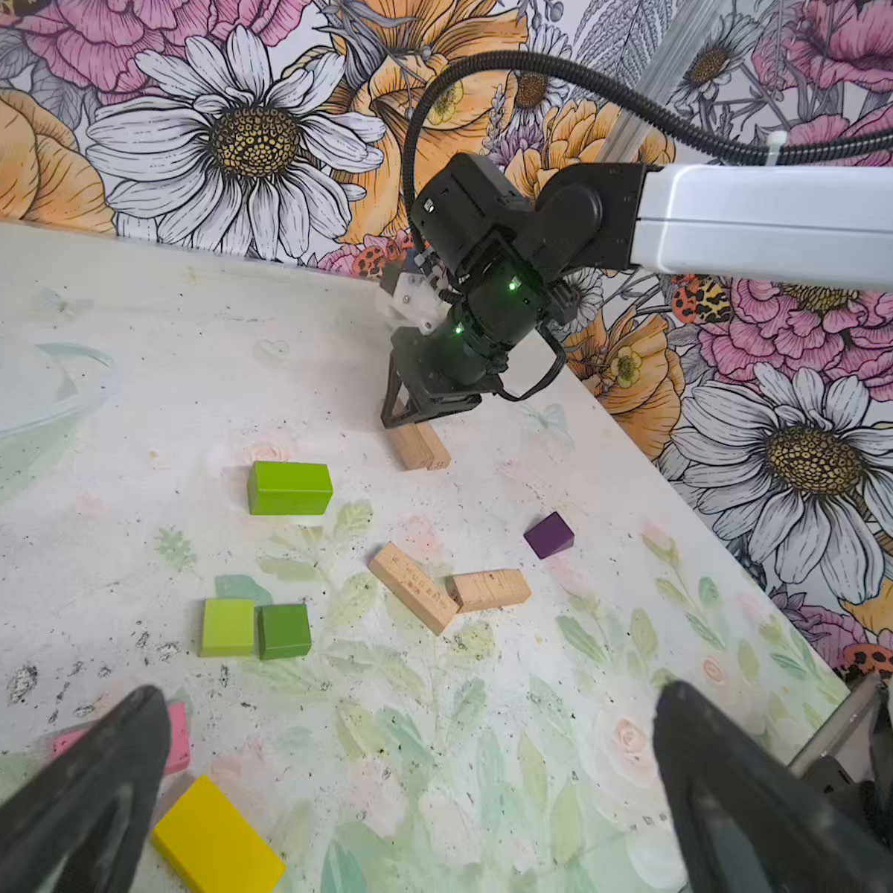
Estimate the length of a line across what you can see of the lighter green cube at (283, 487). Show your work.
Actual span ≈ 6.3 cm
Edges: (248, 487), (331, 487)
Apparent span = 331 - 248 = 83 px
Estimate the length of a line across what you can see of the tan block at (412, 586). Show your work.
Actual span ≈ 7.5 cm
Edges: (378, 553), (450, 622)
Apparent span = √((450 - 378)² + (622 - 553)²) = 100 px
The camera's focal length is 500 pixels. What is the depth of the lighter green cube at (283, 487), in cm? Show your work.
Depth = focal length × actual span / apparent span = 500 × 6.3 / 83 = 38.0 cm
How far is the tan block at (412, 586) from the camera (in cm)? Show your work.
Depth = focal length × actual span / apparent span = 500 × 7.5 / 100 = 37.5 cm
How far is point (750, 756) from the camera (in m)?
0.07
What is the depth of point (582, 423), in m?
0.73
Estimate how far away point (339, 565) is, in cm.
39.7
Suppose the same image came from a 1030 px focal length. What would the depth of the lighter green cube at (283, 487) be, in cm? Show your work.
Depth = focal length × actual span / apparent span = 1030 × 6.3 / 83 = 78.2 cm
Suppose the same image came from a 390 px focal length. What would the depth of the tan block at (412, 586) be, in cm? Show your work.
Depth = focal length × actual span / apparent span = 390 × 7.5 / 100 = 29.2 cm
